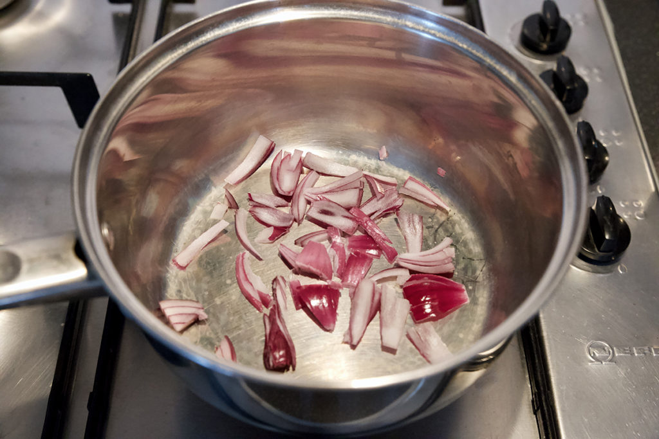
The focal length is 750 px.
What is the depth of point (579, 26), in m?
0.561
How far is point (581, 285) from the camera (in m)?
0.462
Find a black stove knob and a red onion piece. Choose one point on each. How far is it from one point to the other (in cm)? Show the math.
Black stove knob: pixel (604, 234), depth ≈ 44.8 cm
Red onion piece: pixel (277, 343), depth ≈ 45.3 cm
Offset in the image plane ≈ 20.5 cm
Depth offset = 45.3 − 44.8 = 0.5 cm
Straight-line distance = √(offset in the image plane² + depth offset²) = √(20.5² + 0.5²) = 20.5 cm
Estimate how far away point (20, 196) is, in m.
0.507
